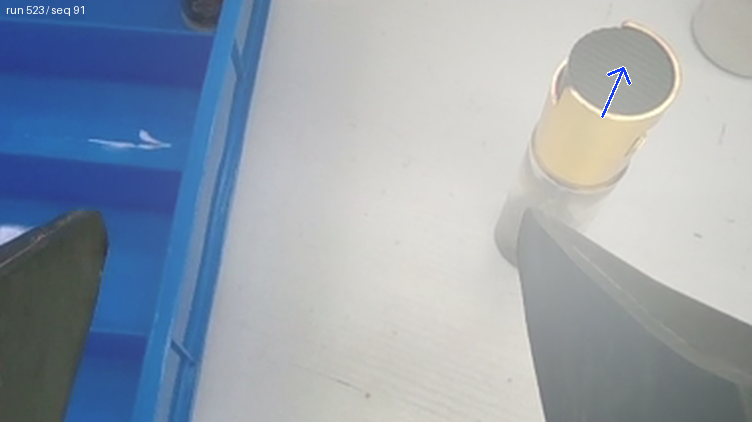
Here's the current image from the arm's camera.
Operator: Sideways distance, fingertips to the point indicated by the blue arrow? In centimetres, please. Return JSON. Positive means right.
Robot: {"right_cm": 10.7}
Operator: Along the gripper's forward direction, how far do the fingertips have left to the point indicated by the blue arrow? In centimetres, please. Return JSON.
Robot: {"estimate_cm": 11.6}
